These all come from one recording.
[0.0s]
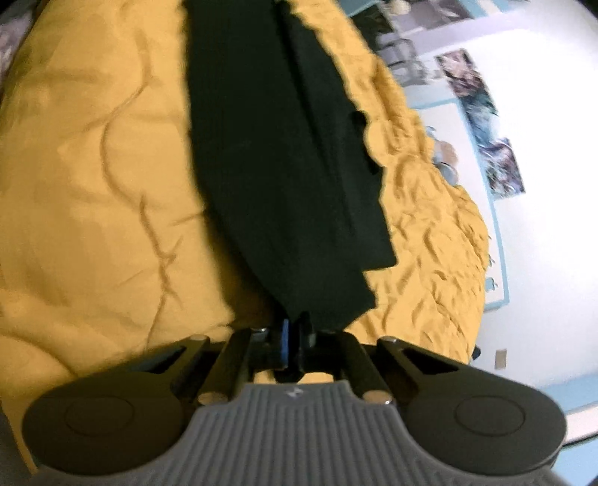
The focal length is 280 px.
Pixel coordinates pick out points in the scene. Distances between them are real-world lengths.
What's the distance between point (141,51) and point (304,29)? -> about 16.3 inches
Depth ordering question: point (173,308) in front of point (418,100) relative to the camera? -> yes
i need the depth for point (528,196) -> about 57.6 inches
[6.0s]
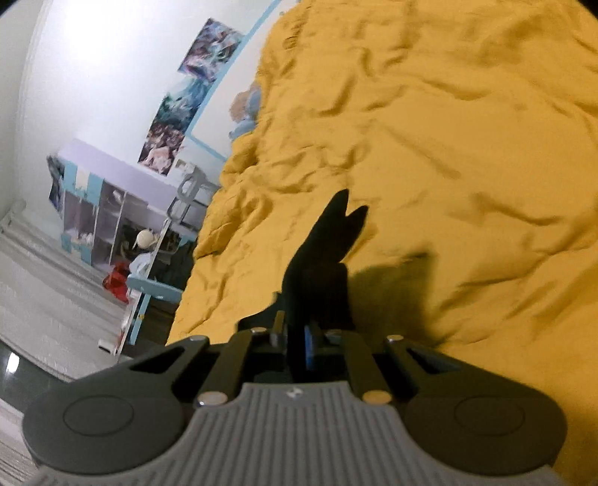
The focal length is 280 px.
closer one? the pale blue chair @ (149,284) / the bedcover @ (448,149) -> the bedcover
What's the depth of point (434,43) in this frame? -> about 9.3 inches
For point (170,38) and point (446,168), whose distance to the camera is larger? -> point (170,38)
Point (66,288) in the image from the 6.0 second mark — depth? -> about 79.3 inches
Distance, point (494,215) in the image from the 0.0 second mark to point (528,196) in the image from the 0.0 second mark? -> about 12.8 inches
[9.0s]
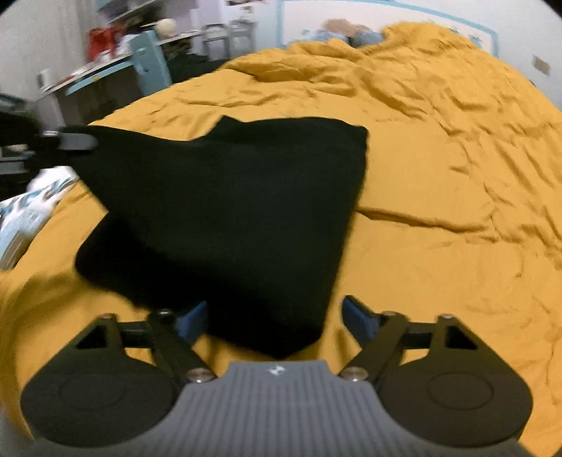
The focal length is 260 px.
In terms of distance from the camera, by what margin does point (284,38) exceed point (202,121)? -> about 40.2 inches
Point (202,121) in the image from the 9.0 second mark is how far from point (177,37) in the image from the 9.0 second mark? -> about 61.1 inches
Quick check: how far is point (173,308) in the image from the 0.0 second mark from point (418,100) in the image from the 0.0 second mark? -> about 90.0 inches
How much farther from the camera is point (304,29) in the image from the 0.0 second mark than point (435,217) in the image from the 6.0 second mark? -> 7.4 inches
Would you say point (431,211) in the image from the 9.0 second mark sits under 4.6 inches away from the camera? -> no
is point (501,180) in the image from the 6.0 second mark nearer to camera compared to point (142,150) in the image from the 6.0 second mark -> yes
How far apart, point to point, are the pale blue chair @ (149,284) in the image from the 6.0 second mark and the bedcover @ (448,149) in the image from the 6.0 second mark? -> about 53.4 inches
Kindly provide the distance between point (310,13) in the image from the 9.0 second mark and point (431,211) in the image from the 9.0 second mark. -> about 71.9 inches
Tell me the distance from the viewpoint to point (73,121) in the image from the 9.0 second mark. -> about 63.3 inches
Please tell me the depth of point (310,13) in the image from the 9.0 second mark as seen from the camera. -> about 51.7 inches
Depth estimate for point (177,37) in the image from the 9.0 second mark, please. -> about 52.8 inches
